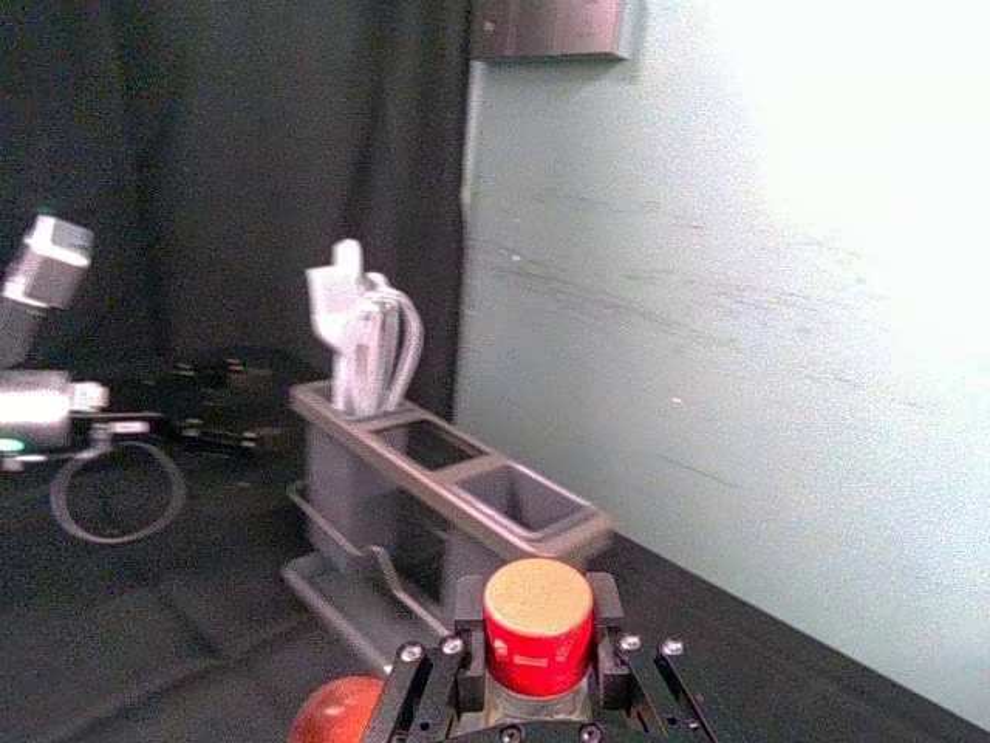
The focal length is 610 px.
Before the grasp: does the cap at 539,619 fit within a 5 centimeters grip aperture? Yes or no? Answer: Yes.
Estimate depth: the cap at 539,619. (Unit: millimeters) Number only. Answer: 129
